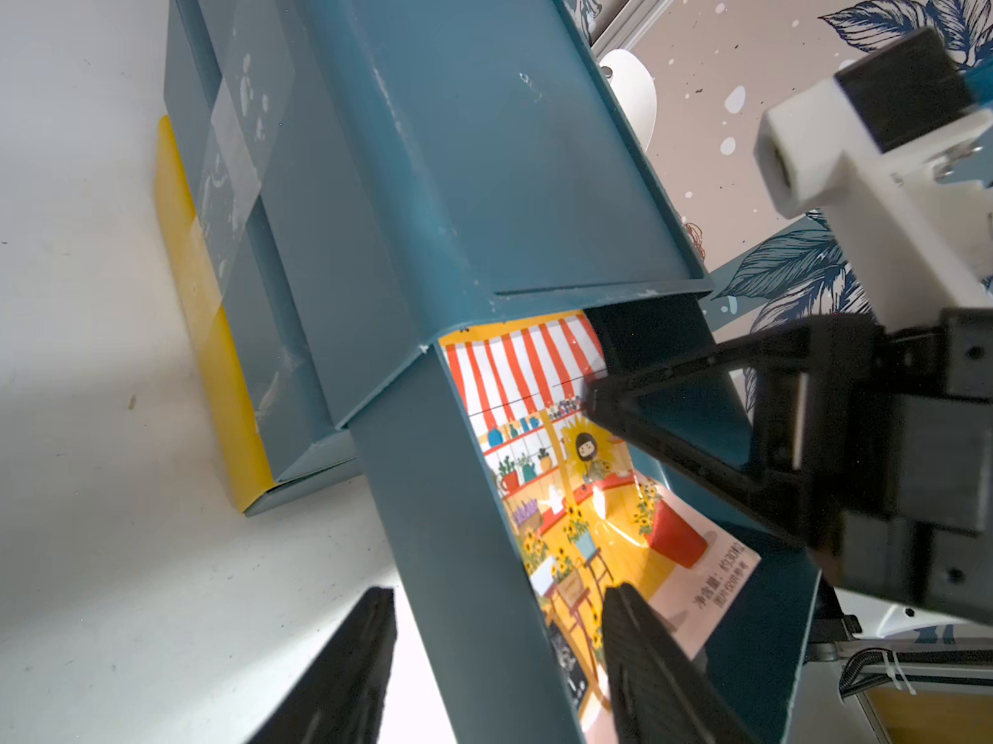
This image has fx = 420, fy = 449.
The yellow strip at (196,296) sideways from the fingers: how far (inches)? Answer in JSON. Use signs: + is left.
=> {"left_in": 6.5}
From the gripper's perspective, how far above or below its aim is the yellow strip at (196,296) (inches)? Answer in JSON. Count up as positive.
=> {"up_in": 0.6}
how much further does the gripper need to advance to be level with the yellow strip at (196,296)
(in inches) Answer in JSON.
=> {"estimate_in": 6.1}
